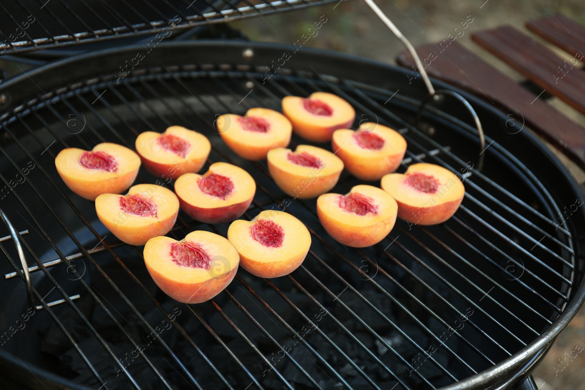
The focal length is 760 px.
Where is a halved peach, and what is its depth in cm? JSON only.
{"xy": [192, 265], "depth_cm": 59.3}
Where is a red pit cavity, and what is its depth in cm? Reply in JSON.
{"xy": [189, 255], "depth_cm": 60.2}
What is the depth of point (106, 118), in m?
0.76
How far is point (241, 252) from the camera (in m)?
0.61
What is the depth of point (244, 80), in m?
0.82
